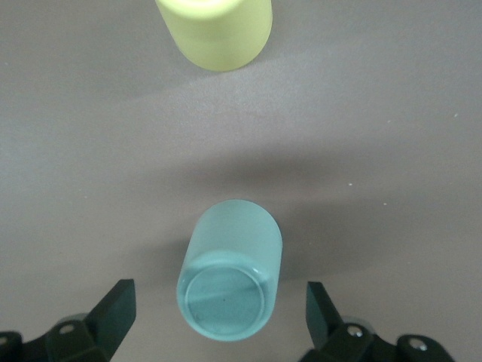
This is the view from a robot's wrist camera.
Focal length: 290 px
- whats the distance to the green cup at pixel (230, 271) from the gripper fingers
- 1.5 centimetres
